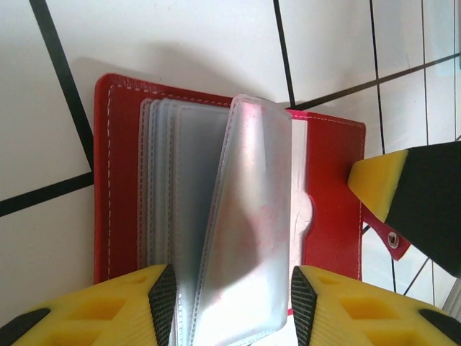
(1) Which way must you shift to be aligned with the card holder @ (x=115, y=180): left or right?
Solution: left
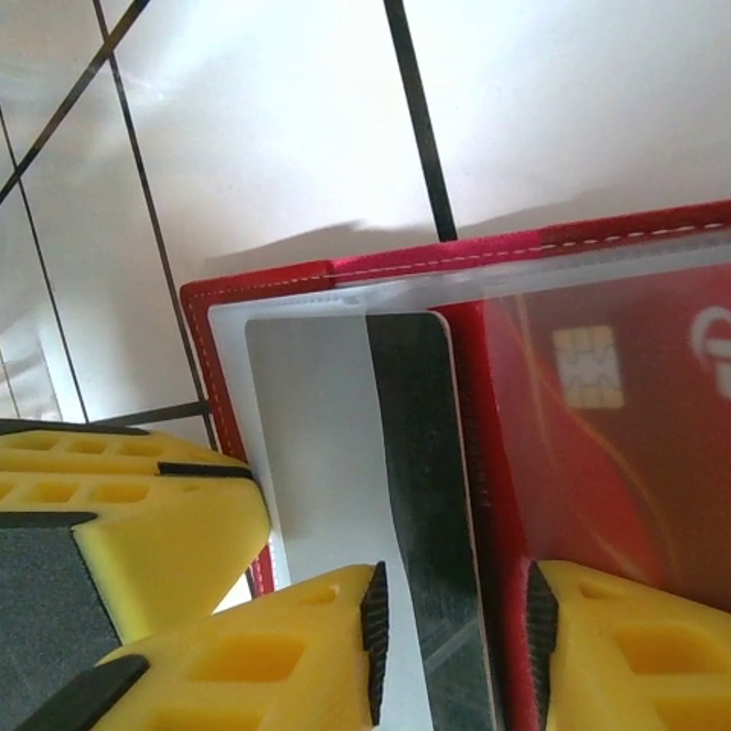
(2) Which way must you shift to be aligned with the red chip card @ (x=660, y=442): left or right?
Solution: right
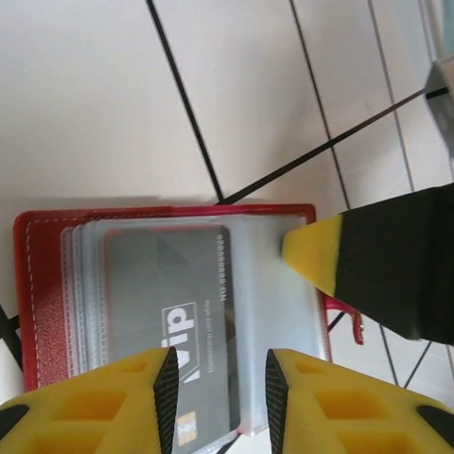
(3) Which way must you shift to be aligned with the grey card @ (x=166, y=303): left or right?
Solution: left
